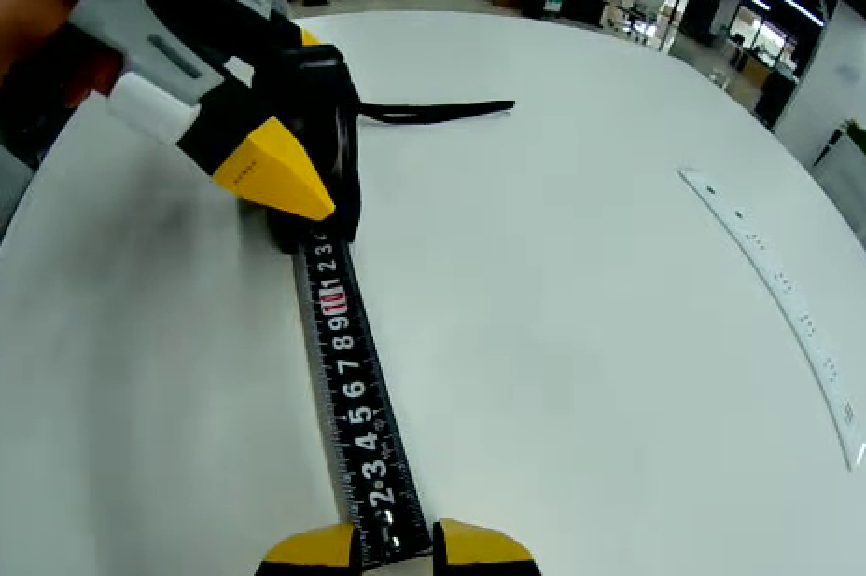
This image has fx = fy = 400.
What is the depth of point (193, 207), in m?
0.197
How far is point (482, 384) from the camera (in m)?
0.154
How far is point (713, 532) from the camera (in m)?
0.122
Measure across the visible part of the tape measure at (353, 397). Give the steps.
Physical size ≈ 2.4 cm
Opposite edges: (320, 407), (385, 388)
Size in the image = √((385 - 320)² + (407 - 388)²) = 68 px
